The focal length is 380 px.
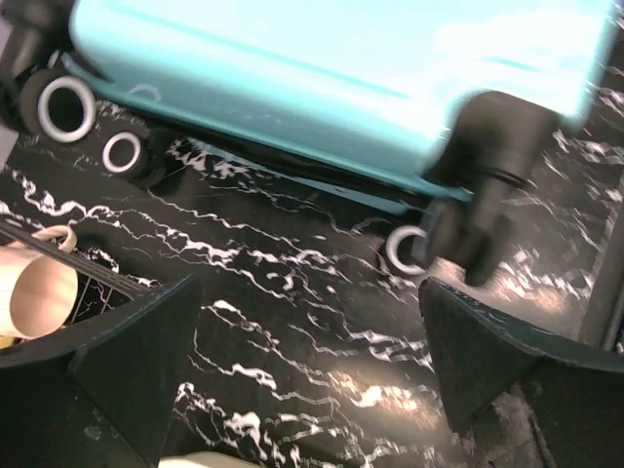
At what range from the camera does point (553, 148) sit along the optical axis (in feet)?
1.394

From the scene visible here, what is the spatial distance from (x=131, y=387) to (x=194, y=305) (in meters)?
0.051

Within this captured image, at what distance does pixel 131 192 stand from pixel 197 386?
0.242 meters

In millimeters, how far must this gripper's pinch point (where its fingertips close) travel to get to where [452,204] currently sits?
133

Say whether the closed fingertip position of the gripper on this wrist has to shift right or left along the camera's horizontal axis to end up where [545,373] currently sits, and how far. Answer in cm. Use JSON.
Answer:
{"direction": "right", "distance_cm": 4.5}

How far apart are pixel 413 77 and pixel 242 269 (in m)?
0.289

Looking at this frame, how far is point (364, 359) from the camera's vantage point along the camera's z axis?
41.2 cm

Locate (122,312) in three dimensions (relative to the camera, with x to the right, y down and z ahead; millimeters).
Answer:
(-52, 20, 102)

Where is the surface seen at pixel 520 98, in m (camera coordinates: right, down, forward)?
(0.116, -0.078, 0.212)

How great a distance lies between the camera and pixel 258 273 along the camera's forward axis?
0.433 m

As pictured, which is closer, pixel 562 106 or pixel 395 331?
pixel 562 106

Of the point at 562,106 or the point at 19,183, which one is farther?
the point at 19,183

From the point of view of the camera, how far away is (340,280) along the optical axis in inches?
16.73

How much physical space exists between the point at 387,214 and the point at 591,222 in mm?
221

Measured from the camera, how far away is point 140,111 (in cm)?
33.6

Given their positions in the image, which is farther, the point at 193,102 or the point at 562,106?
the point at 193,102

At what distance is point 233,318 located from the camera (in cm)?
42.9

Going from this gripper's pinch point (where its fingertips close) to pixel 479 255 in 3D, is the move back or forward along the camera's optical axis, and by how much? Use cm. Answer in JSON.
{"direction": "forward", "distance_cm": 8.9}

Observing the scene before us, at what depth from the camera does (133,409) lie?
0.095 m

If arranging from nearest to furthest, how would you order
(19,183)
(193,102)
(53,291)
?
(193,102), (53,291), (19,183)

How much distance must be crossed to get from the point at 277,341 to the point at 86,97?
292 millimetres

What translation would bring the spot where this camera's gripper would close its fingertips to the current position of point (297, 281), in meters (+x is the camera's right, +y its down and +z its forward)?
(-0.016, 0.030, 0.279)

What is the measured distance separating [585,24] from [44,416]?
296 millimetres

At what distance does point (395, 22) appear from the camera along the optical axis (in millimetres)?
216

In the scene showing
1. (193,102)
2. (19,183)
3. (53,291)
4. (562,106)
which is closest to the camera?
(562,106)

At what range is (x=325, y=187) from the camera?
0.427m

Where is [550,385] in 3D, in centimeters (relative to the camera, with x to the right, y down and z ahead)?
(4.3, 2.7, 6.9)
